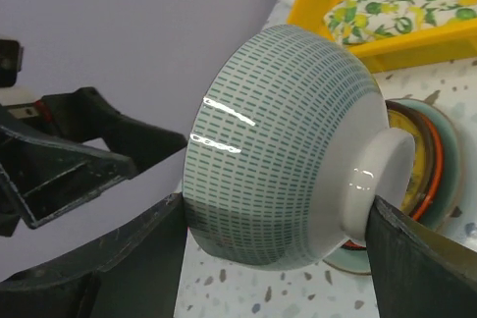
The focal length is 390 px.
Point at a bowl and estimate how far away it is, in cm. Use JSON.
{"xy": [294, 147], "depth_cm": 12.5}
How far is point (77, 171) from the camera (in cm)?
27.1
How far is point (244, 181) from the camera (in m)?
0.125
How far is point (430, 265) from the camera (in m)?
0.085
